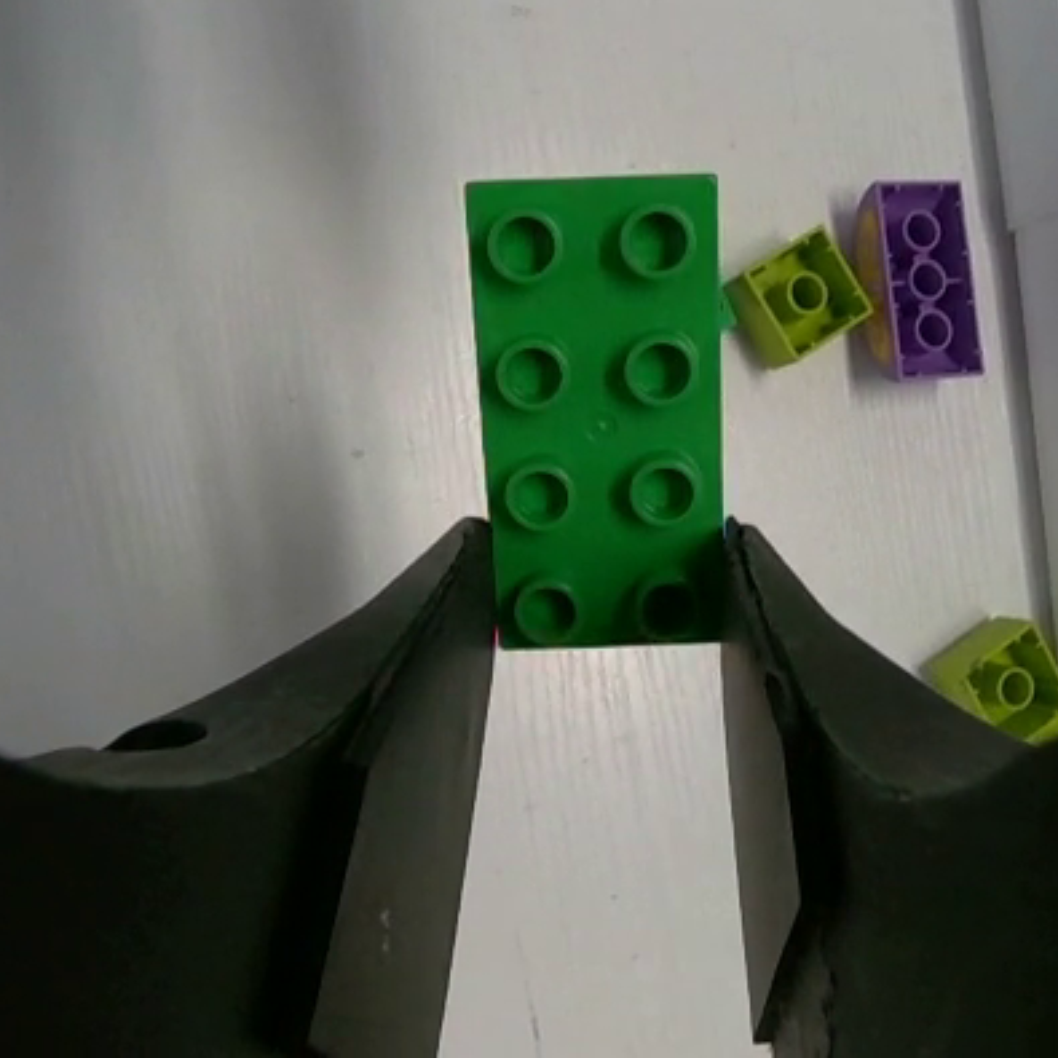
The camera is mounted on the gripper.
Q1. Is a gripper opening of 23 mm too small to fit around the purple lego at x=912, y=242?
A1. yes

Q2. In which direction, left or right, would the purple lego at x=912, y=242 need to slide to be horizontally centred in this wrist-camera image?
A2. left

